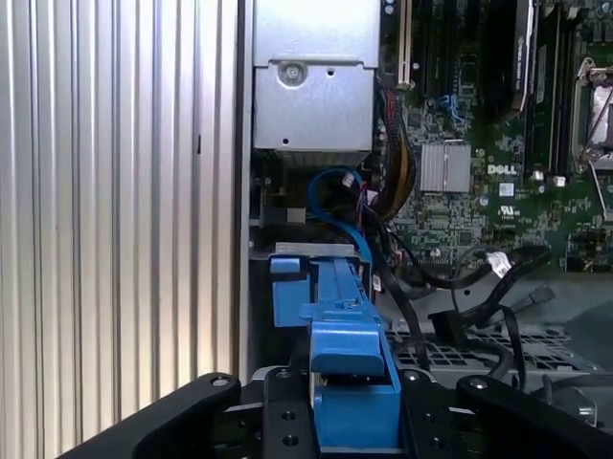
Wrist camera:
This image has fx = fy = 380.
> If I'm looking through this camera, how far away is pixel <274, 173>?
0.236 meters
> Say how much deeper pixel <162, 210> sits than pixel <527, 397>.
0.269 meters
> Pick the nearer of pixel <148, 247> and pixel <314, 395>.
pixel <314, 395>
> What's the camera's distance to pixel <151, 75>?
0.362 meters
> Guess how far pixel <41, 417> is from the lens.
0.388 meters
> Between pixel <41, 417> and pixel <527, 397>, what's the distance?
0.464 meters
